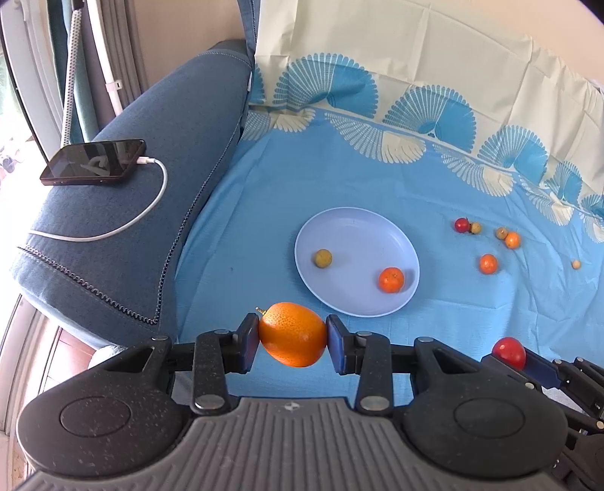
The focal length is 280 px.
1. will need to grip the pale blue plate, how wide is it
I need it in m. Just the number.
0.196
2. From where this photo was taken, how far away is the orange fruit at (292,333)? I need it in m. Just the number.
0.124
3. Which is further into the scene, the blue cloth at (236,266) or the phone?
blue cloth
